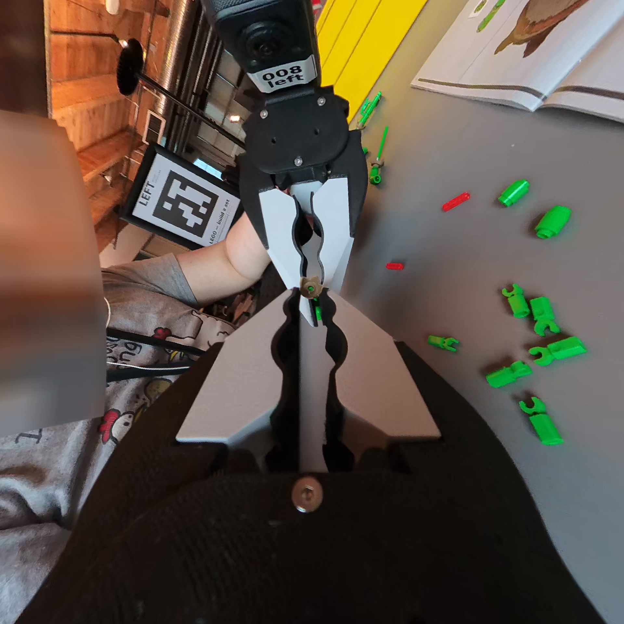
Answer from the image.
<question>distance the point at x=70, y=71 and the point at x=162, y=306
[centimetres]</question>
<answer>Roughly 587.7 centimetres in a straight line.</answer>
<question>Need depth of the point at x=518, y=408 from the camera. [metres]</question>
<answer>It's roughly 0.096 metres from the lens.</answer>
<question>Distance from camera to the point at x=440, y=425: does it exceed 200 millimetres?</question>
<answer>Nope.</answer>
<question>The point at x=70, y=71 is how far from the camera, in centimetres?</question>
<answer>Somewhere near 381.2 centimetres.</answer>
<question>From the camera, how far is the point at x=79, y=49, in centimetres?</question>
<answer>It's about 381.3 centimetres away.</answer>
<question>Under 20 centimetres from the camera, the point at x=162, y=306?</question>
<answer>Nope.</answer>
